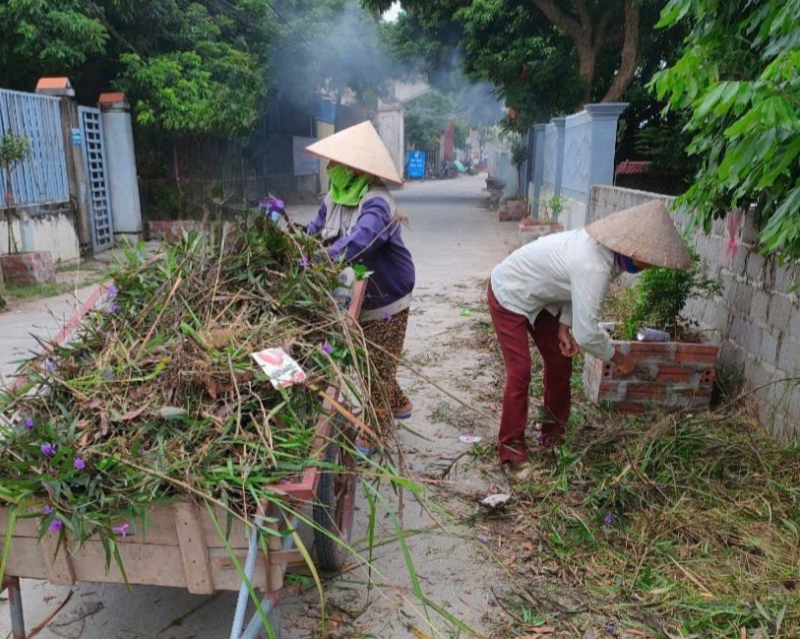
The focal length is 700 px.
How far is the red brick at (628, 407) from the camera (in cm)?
403.9
